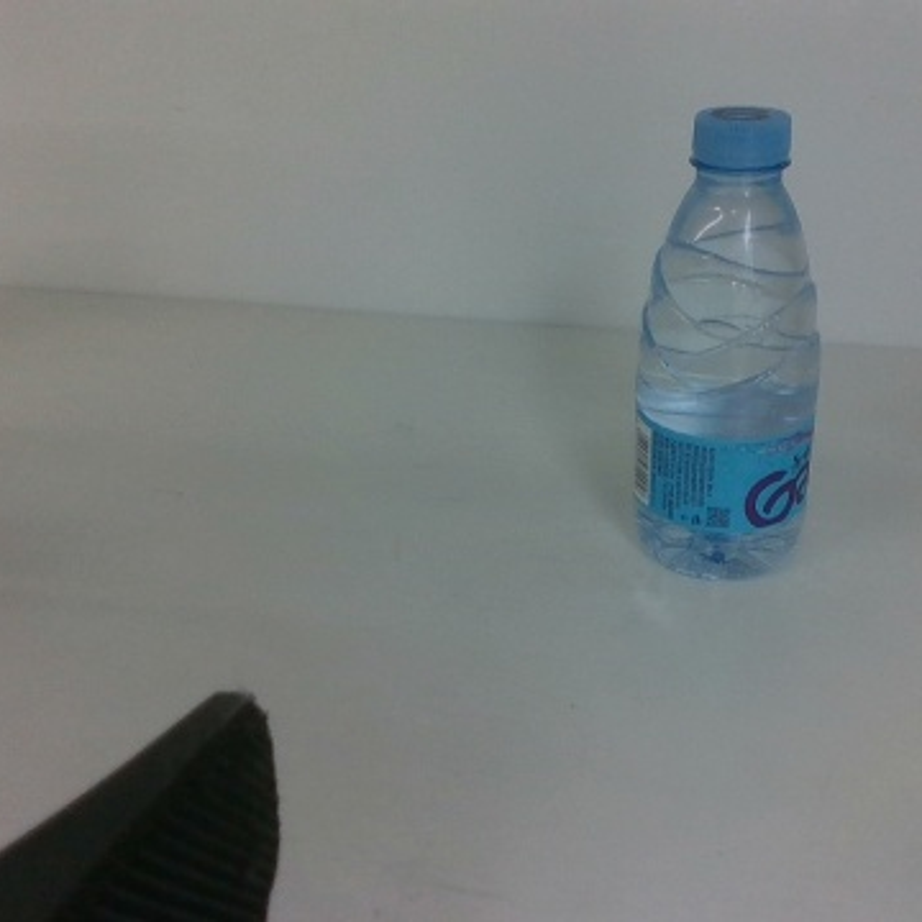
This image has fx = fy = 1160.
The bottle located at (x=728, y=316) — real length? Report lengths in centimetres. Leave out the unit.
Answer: 16.5
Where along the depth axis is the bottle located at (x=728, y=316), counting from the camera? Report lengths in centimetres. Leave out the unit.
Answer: 37.9
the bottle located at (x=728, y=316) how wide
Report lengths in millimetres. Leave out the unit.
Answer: 60
